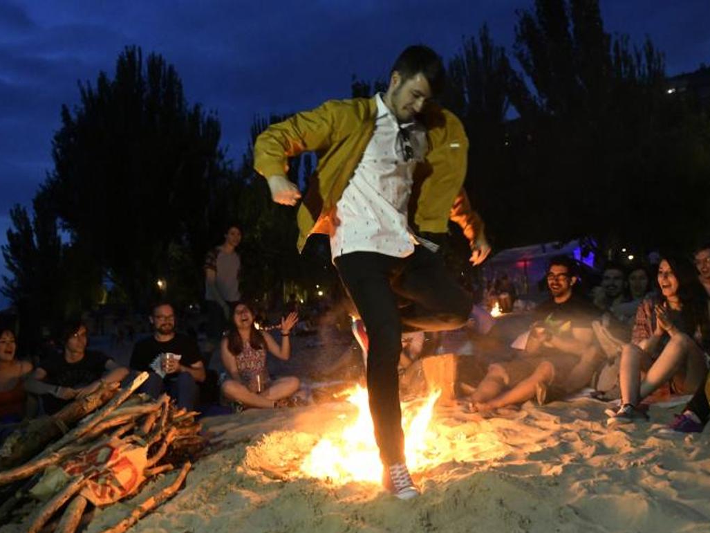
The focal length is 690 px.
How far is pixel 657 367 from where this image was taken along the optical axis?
14.9ft

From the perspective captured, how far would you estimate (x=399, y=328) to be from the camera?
121 inches

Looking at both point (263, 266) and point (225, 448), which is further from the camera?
point (263, 266)

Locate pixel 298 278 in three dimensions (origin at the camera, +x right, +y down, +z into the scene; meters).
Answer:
(-2.63, 0.56, 32.29)

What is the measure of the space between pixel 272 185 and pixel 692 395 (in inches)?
134

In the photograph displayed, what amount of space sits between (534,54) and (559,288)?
19.5 metres

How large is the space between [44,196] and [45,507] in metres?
31.5

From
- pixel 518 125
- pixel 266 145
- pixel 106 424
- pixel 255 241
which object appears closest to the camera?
pixel 266 145

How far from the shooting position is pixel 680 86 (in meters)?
47.3

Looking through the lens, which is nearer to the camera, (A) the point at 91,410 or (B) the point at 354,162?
(B) the point at 354,162

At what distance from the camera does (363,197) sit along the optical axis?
3142 millimetres

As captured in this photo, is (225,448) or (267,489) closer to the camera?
(267,489)

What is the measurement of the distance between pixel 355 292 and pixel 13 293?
33945mm

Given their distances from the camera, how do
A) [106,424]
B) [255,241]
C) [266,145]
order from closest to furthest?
1. [266,145]
2. [106,424]
3. [255,241]

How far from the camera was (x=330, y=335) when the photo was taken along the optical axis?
1447 cm

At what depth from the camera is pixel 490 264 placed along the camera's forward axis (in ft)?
93.0

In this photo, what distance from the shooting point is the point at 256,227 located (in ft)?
100

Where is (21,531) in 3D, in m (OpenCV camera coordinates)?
(-1.50, 1.19, 3.18)

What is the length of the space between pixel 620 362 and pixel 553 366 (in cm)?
54

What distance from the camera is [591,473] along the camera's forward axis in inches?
124

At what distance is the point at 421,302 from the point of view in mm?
3382

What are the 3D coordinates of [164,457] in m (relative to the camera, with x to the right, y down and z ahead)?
(-1.02, 1.03, 3.76)

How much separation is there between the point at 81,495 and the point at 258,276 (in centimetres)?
2658
